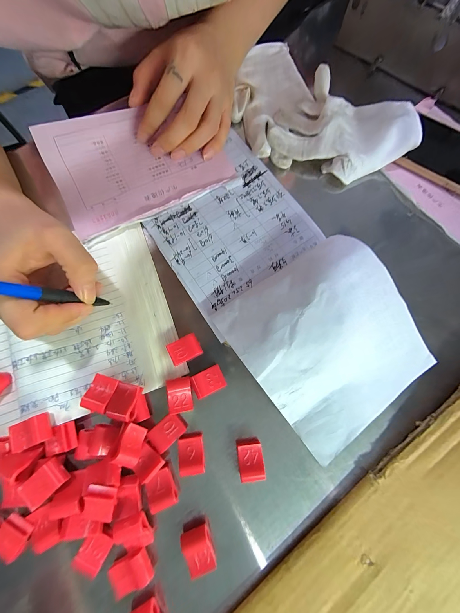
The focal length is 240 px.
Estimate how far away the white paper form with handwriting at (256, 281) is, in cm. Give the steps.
Edges: (232, 129), (429, 369)
Physical size ≈ 27.9 cm
Size in pixels = √((429 - 232)² + (369 - 129)²) = 310 px
Distance from the camera = focal length · physical size / size in pixels = 240 · 27.9 / 310 = 21.6 cm
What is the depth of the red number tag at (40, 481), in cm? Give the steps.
Edges: (20, 498), (63, 458)
Physical size ≈ 4.2 cm
Size in pixels = √((63 - 20)² + (498 - 458)²) = 59 px
Distance from the camera = focal length · physical size / size in pixels = 240 · 4.2 / 59 = 17.1 cm
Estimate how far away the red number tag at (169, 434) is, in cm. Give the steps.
Edges: (152, 446), (181, 417)
Physical size ≈ 3.4 cm
Size in pixels = √((181 - 152)² + (446 - 417)²) = 41 px
Distance from the camera = focal length · physical size / size in pixels = 240 · 3.4 / 41 = 19.9 cm
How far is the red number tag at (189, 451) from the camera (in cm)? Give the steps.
Edges: (189, 433), (192, 476)
Physical size ≈ 3.5 cm
Size in pixels = √((192 - 189)² + (476 - 433)²) = 43 px
Distance from the camera = focal length · physical size / size in pixels = 240 · 3.5 / 43 = 19.5 cm
